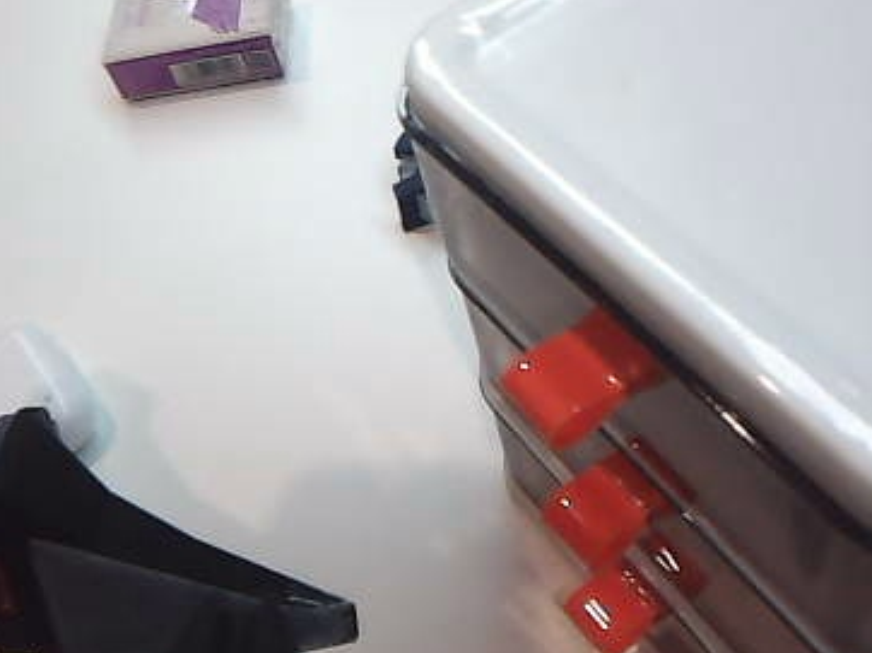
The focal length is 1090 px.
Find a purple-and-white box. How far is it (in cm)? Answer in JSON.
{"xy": [198, 37], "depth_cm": 46.3}
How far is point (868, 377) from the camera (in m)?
0.147
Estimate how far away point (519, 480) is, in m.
0.314
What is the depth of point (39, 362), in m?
0.369
